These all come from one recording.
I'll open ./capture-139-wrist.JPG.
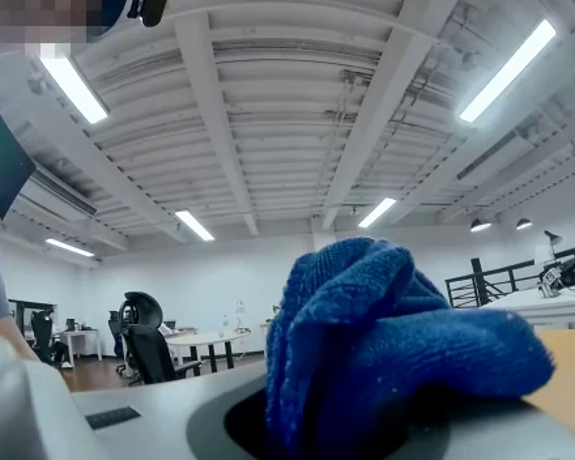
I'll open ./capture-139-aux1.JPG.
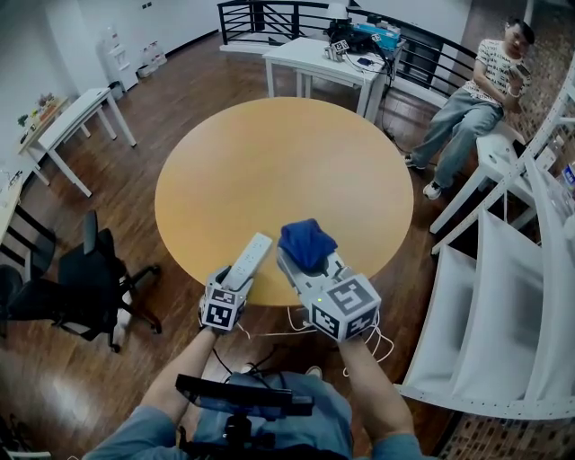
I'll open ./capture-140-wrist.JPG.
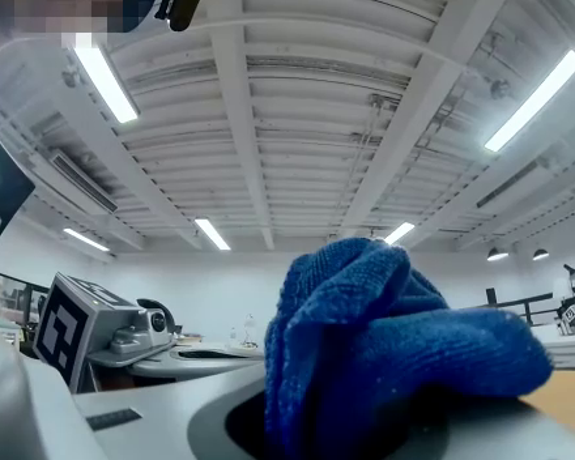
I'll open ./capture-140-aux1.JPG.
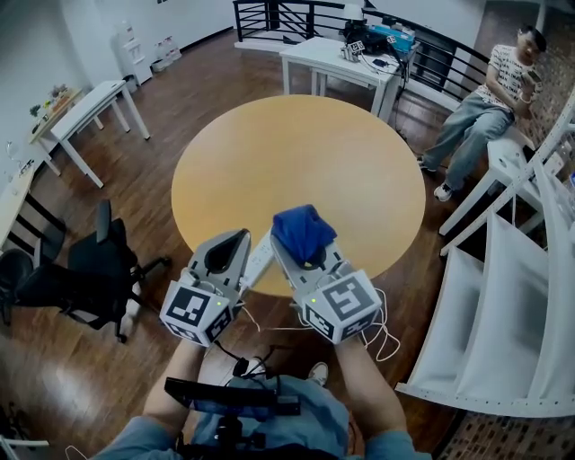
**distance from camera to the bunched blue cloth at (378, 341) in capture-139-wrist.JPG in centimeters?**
Estimated at 6 centimeters.

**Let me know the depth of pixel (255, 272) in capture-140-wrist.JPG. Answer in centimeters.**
Roughly 386 centimeters.

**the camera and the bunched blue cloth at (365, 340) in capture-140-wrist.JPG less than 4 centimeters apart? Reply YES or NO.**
NO

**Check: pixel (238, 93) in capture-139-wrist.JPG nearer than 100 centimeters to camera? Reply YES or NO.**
NO

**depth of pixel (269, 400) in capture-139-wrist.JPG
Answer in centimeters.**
That's 6 centimeters.

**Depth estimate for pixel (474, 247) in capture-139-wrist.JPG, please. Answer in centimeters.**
350 centimeters from the camera.

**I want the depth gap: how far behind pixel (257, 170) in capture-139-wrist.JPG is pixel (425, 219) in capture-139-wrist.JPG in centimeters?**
by 118 centimeters

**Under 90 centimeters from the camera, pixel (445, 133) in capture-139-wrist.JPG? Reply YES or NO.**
NO

